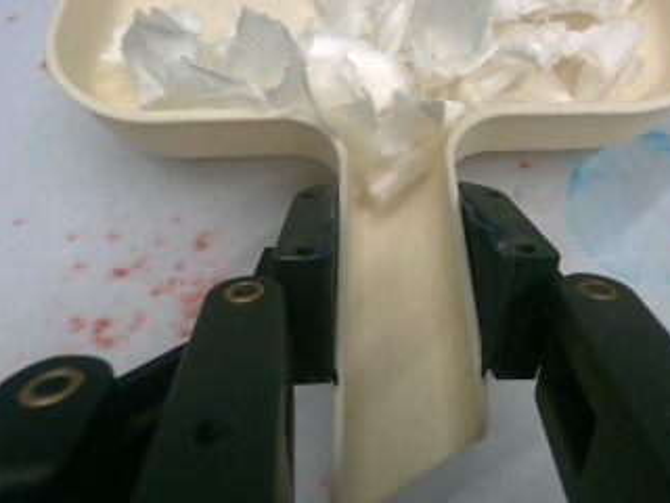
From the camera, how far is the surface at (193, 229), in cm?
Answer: 13.7 cm
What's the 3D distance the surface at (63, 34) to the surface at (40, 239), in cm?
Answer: 5.8 cm
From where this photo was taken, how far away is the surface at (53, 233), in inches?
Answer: 5.5 in
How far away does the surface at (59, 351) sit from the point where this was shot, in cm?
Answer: 13.1 cm
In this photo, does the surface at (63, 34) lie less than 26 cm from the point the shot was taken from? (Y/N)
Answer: Y
